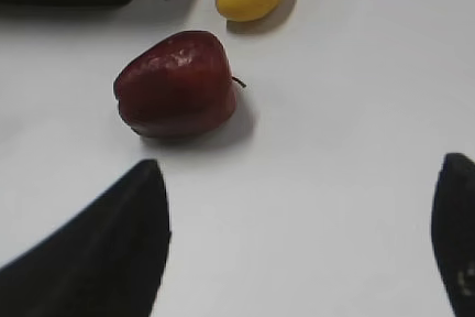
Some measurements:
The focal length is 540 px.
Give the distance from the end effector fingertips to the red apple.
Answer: 24.4 cm
